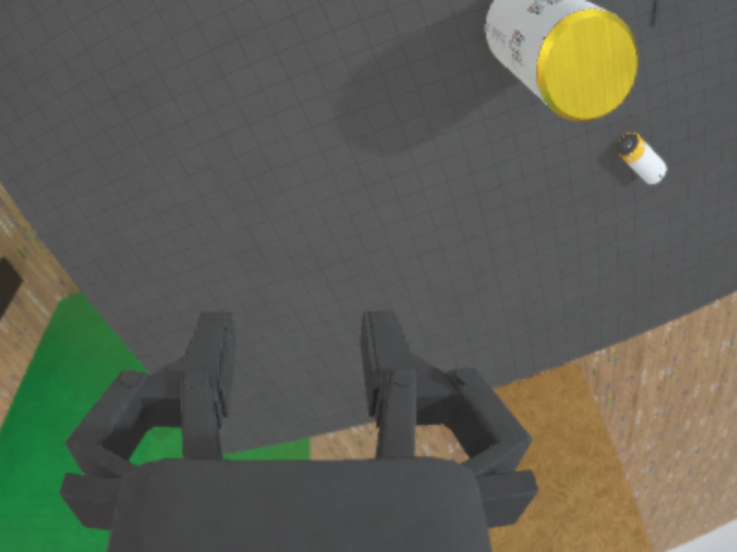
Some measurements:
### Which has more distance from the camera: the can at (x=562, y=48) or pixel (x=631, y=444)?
pixel (x=631, y=444)

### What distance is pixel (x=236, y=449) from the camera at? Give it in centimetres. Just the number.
69.8

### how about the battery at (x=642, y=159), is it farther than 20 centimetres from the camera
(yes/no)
Yes

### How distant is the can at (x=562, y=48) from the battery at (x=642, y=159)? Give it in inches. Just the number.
8.0

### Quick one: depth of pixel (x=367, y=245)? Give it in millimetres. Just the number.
497

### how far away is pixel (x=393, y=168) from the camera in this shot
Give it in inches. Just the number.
17.6

